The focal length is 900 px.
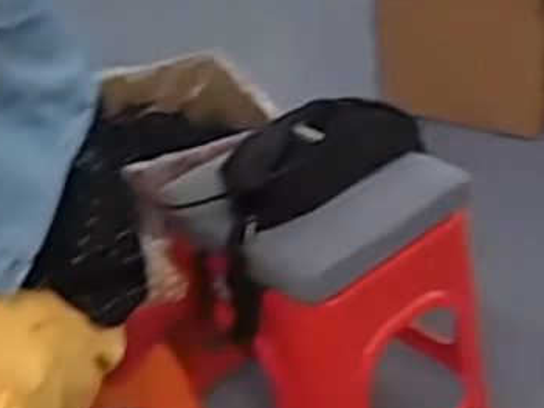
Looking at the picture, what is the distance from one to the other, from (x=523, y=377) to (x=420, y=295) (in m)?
0.577

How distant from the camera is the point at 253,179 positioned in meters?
1.010

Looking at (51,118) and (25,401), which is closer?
(25,401)

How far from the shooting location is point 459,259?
1.118m

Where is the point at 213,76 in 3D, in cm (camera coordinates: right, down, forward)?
(-10.4, -22.4, 161.2)

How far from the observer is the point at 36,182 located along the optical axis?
77.7cm

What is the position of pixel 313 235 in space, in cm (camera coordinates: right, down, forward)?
(4.8, 3.6, 104.0)

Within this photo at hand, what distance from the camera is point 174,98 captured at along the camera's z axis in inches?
63.13

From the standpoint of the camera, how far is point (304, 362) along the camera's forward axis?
108.9 centimetres

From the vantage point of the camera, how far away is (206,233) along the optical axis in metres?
1.097

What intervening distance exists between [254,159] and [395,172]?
19.5 cm

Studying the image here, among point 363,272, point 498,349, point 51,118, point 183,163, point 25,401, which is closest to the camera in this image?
point 25,401

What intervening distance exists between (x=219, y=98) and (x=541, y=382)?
76.2 centimetres

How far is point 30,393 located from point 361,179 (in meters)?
0.516

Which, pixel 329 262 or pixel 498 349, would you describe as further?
pixel 498 349

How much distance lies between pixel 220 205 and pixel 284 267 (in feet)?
0.399

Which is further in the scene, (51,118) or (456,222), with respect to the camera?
(456,222)

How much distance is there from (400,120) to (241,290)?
0.312 metres

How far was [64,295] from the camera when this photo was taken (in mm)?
806

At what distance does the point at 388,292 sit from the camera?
106.3cm

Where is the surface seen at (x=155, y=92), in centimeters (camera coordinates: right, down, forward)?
(-20.3, -19.4, 159.0)

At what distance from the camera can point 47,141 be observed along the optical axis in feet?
2.597

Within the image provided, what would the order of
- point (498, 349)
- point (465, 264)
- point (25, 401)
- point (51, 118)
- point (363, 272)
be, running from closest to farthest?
point (25, 401) → point (51, 118) → point (363, 272) → point (465, 264) → point (498, 349)
